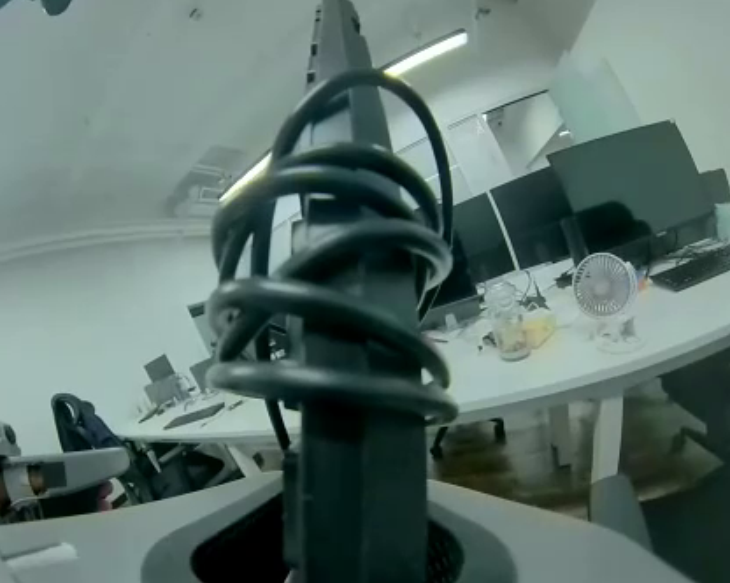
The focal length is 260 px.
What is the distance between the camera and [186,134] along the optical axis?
2540mm

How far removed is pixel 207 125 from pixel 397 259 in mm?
3738

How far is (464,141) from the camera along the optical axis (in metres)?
3.007

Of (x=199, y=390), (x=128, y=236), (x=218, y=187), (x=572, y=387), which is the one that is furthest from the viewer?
(x=218, y=187)

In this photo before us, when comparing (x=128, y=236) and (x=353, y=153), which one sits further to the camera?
(x=128, y=236)

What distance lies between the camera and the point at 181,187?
3.187 meters

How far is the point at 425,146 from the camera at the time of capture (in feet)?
10.394

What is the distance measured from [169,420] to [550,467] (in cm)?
218.8

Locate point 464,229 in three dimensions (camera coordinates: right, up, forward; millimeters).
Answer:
(456, 292, 1212)

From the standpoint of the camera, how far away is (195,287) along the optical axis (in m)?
3.403

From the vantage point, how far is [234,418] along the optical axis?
926 millimetres

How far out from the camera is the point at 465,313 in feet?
3.360

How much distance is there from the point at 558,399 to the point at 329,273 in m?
0.572

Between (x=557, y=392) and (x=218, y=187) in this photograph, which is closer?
(x=557, y=392)

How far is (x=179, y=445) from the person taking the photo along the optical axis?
1.054m

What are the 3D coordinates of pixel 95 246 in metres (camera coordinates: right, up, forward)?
(-3.230, 0.696, 2.308)

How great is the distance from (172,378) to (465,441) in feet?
7.082
